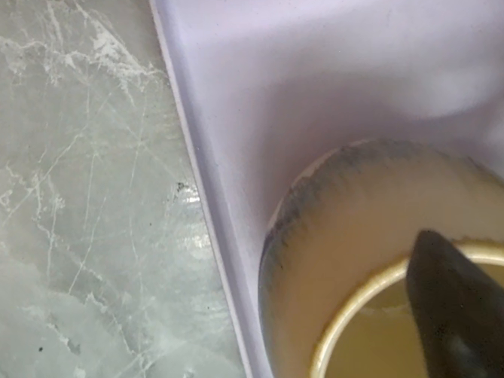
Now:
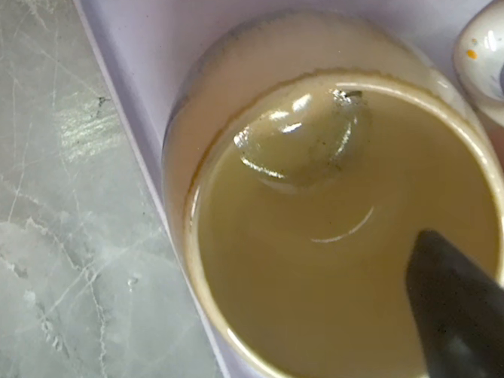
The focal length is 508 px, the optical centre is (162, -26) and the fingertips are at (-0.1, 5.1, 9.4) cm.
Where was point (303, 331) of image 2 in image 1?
out of view
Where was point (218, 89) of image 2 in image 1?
[343, 224]
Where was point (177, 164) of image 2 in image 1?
[296, 298]
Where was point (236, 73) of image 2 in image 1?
[365, 211]
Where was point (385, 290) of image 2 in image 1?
out of view
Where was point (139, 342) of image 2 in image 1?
out of view
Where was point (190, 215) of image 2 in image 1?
[318, 365]
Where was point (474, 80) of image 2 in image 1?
out of view
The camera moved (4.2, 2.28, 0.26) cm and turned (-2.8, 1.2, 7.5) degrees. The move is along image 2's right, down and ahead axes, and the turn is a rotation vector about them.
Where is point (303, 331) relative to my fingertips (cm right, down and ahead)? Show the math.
Match in image 1: out of view, so can't triangulate
Depth ~ 15.0 cm
Right of the camera ~ 4.2 cm
Down from the camera ~ 9.9 cm
Offset = (right, down, depth) - fingertips = (4.2, 9.9, 15.0) - (-0.1, 5.1, 9.4) = (4.3, 4.8, 5.6) cm
Would closing now pinch that exact spot? no
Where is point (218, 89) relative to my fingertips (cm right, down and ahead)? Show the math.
Match in image 1: (343, 224)
Lens distortion: small
Corrected for the turn = (343, 224) rotated by (2.8, -1.2, -7.5) degrees = (356, 168)
Shift in x = 356 - 218 = 138 px
Pixels from centre = 356 - 162 = 194 px
Depth = (focal length * move right - pixels from centre * move ahead) / shift = (508 * 4.2 - 194 * 0.26) / 138 = (2133.6 - 50.44) / 138 = 2083.16 / 138 = 15.1 cm
Right of the camera ~ 1.7 cm
Down from the camera ~ 3.2 cm
Offset = (right, down, depth) - fingertips = (1.7, 3.2, 15.1) - (-0.1, 5.1, 9.4) = (1.8, -1.9, 5.7) cm
Would closing now pinch that exact spot? no
